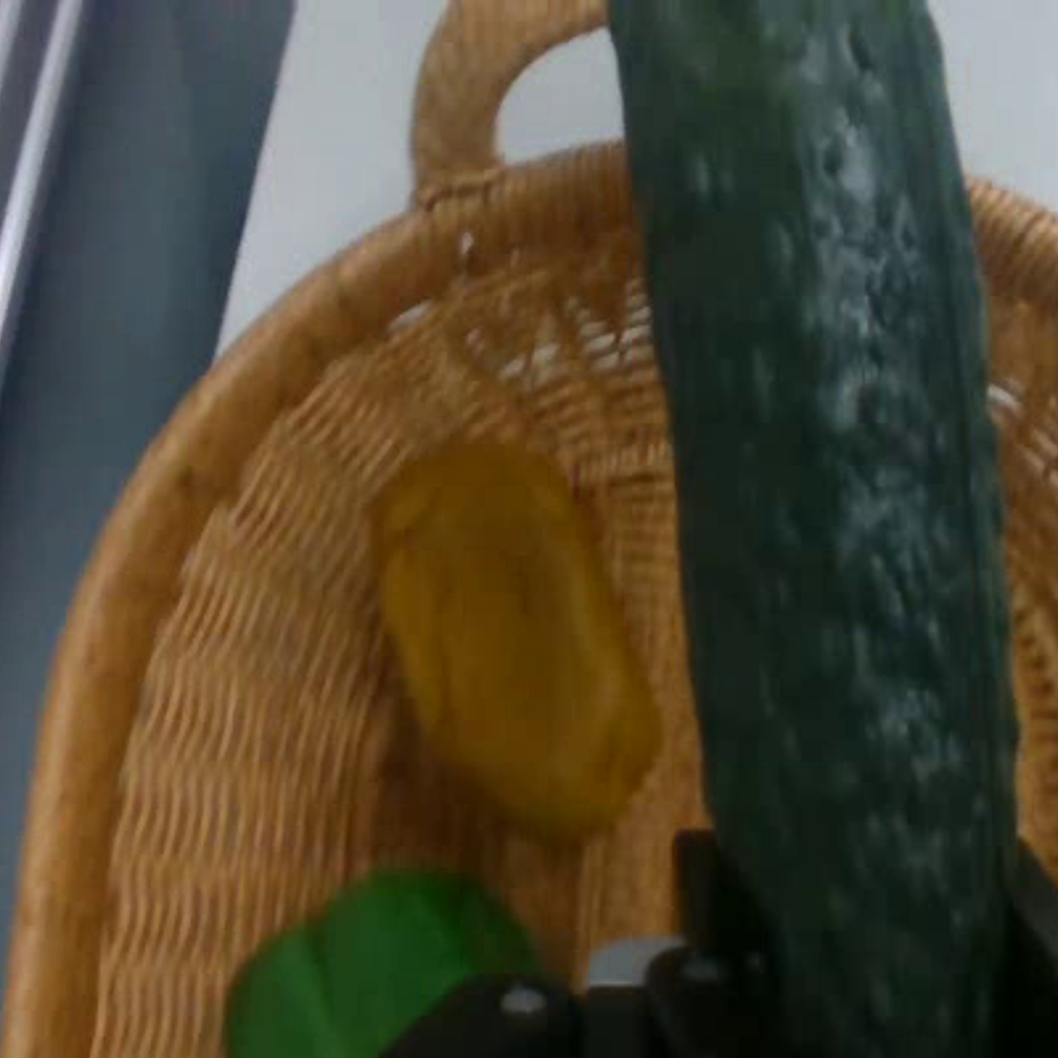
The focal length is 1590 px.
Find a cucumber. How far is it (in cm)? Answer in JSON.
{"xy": [829, 583], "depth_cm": 13.7}
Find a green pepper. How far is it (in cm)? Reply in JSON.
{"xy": [366, 1006], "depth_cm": 31.8}
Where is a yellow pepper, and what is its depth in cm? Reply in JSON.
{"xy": [514, 662], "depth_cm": 32.6}
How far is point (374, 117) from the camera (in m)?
0.44
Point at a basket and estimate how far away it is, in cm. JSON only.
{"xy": [141, 792], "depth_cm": 35.5}
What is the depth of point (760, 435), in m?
0.14
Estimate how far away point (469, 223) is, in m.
0.34
